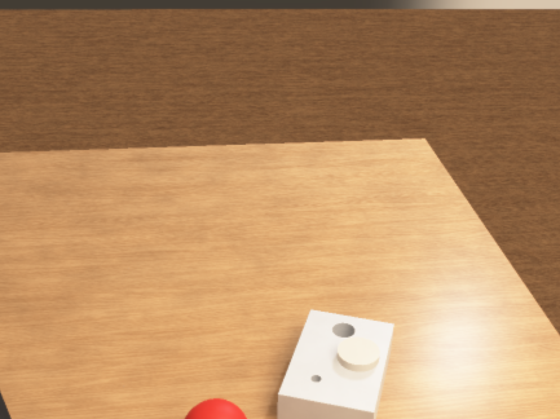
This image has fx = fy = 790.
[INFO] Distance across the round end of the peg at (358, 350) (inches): 1.8
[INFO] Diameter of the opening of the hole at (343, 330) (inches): 1.0
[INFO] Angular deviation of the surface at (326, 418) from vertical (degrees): 0
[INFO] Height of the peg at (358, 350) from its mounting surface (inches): 0.4
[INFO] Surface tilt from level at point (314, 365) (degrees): 0
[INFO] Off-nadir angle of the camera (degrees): 60
